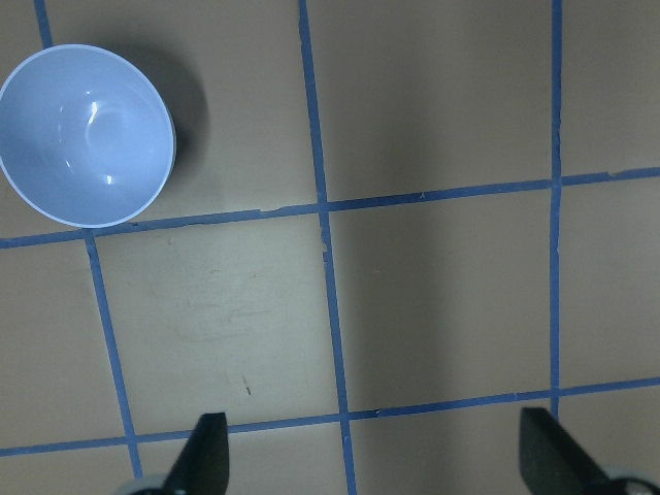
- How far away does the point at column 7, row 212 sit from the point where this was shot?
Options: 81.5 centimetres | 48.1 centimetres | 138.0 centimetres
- 48.1 centimetres
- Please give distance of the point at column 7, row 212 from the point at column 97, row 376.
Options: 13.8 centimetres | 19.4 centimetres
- 19.4 centimetres
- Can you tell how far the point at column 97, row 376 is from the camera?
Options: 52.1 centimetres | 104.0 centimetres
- 52.1 centimetres
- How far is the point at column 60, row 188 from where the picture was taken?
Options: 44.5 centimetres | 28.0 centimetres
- 44.5 centimetres
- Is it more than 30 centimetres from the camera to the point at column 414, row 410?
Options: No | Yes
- Yes
